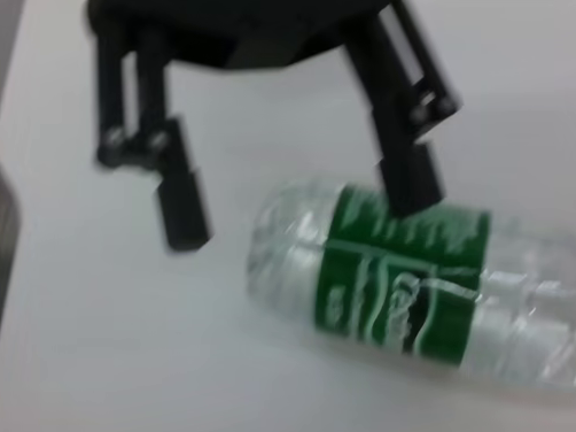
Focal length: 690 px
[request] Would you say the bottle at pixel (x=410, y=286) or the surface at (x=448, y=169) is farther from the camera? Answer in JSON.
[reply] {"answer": "surface at (x=448, y=169)"}
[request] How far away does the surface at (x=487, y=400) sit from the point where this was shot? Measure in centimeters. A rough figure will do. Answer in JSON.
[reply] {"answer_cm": 27}
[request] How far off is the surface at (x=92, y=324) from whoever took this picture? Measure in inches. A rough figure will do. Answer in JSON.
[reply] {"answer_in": 12}
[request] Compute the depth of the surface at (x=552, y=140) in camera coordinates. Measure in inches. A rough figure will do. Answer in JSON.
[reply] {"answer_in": 13}
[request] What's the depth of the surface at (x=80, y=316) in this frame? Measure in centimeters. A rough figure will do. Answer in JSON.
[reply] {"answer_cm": 30}
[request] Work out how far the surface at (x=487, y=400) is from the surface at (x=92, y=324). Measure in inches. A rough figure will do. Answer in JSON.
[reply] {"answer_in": 6}
